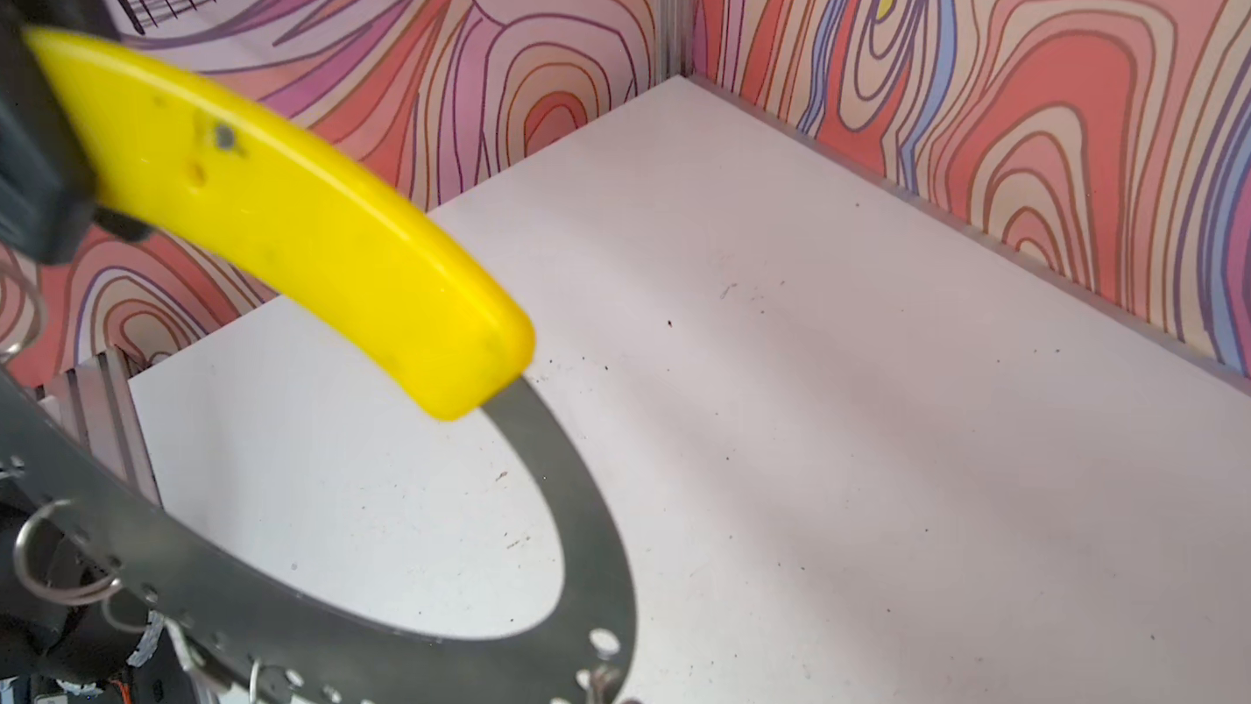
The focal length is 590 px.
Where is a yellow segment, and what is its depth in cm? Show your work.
Pixel: (208, 167)
Edge pixels: (38, 61), (522, 370)
Apparent size = sqrt((522 - 38)^2 + (370 - 61)^2) = 574 px
True size: about 6.3 cm
Distance from the camera = focal length * true size / apparent size = 590 * 6.3 / 574 = 6.5 cm
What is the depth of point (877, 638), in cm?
37.2
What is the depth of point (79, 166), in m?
0.068
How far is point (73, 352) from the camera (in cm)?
57.5
